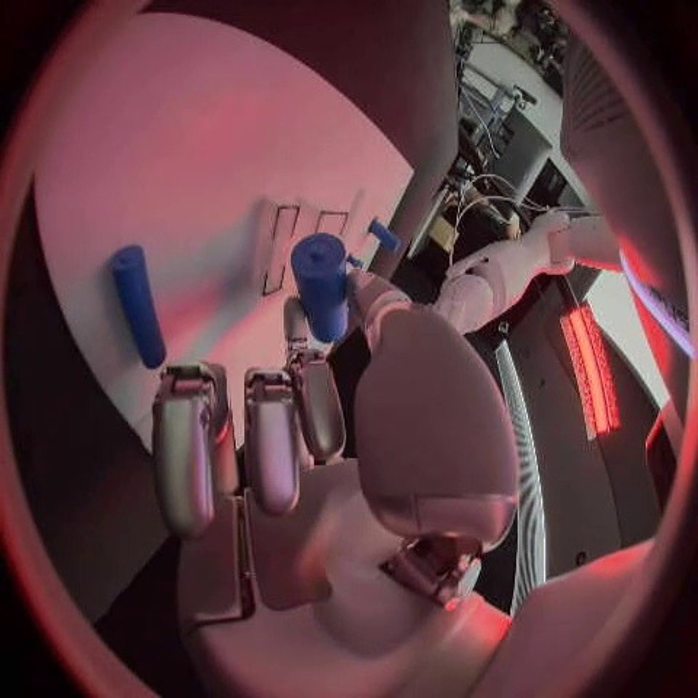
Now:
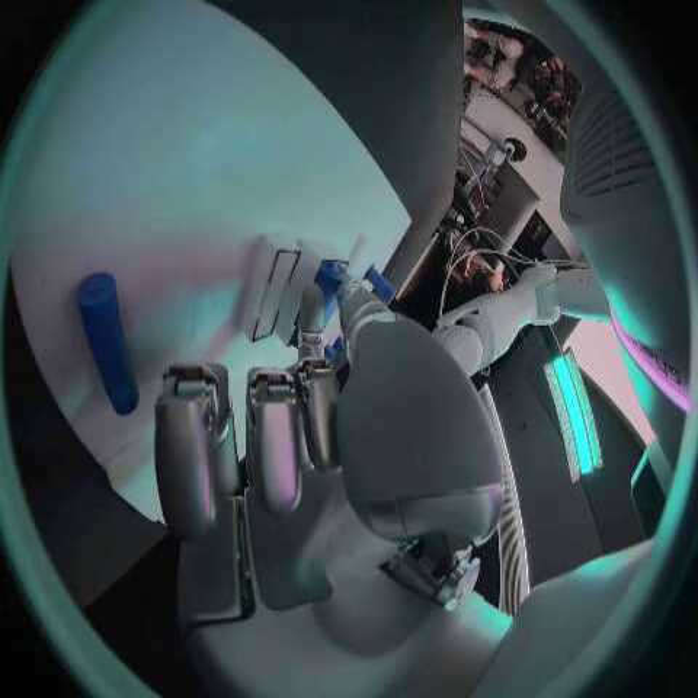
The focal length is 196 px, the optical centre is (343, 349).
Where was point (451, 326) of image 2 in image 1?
[461, 275]
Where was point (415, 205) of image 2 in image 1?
[416, 159]
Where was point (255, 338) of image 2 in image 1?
[265, 292]
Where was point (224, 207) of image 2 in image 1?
[226, 177]
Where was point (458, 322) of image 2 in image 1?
[468, 271]
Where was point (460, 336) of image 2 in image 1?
[469, 285]
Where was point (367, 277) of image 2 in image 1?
[371, 230]
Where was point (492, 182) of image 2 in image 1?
[501, 129]
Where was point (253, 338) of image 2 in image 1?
[264, 292]
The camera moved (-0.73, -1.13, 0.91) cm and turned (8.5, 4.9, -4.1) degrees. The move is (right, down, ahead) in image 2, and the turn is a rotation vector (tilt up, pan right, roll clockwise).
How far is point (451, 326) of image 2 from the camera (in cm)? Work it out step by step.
Same point in image 1: (461, 275)
Lens distortion: too large to triangulate
Depth ≈ 34.1 cm
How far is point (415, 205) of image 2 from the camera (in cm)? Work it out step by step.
Same point in image 1: (416, 159)
Lens distortion: too large to triangulate
Depth ≈ 25.8 cm
